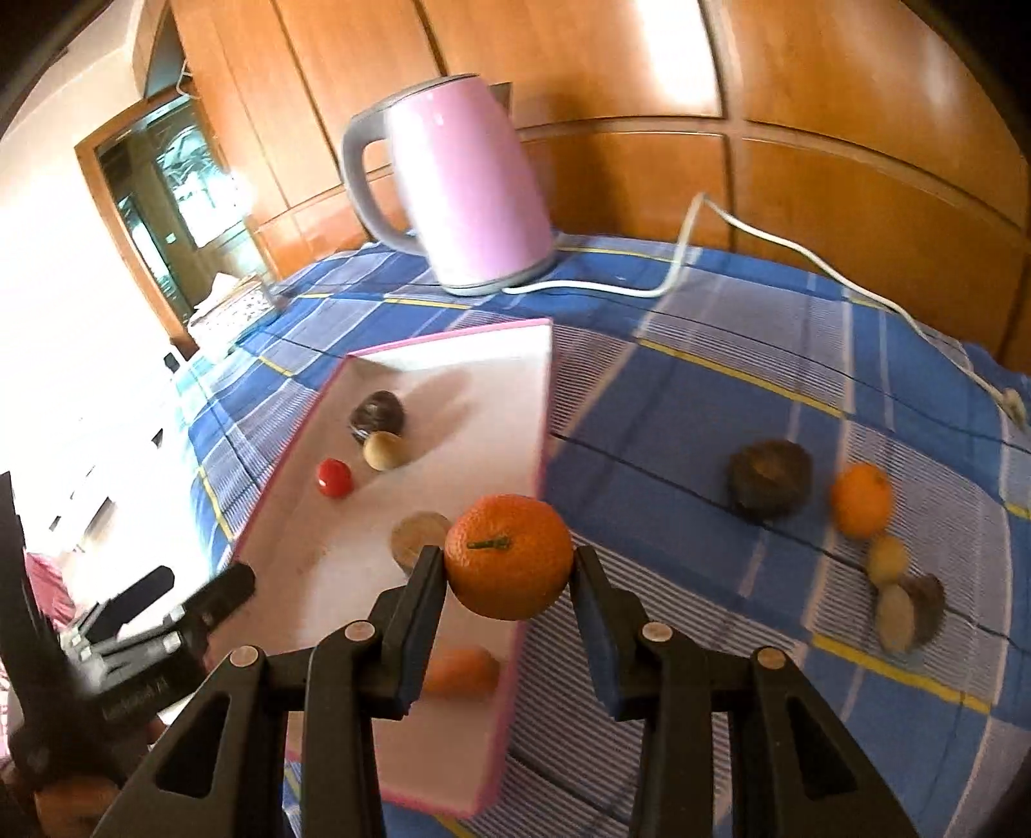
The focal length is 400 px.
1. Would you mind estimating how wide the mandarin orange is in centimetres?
Approximately 3.7 centimeters.
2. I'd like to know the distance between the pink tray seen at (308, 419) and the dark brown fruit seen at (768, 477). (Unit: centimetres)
Approximately 31.2 centimeters.
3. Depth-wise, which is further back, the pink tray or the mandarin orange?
The pink tray.
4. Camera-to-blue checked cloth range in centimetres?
Approximately 23.5 centimeters.
